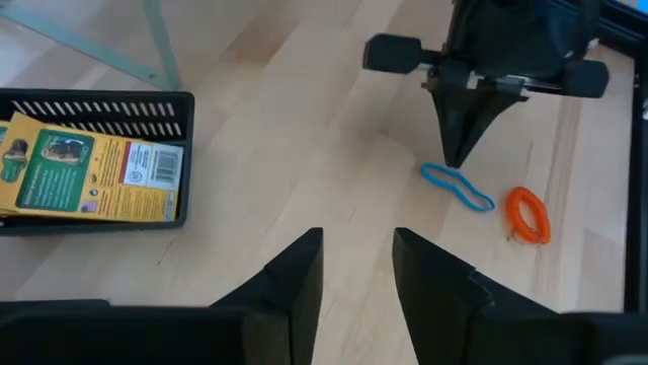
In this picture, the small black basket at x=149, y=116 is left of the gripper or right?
left
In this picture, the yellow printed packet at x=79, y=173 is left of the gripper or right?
left
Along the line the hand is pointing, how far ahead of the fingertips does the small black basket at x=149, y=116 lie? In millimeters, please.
178 mm
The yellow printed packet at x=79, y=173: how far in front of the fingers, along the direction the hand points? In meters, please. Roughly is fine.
0.13 m
